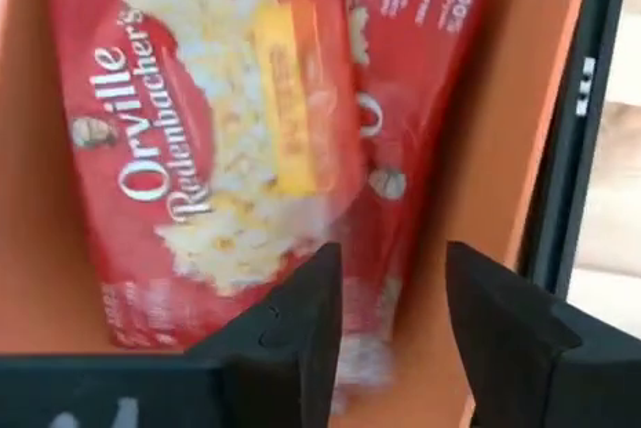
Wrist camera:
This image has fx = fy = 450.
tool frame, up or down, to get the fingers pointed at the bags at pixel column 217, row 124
Up.
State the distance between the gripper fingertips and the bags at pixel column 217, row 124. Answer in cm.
Roughly 8.0 centimetres.
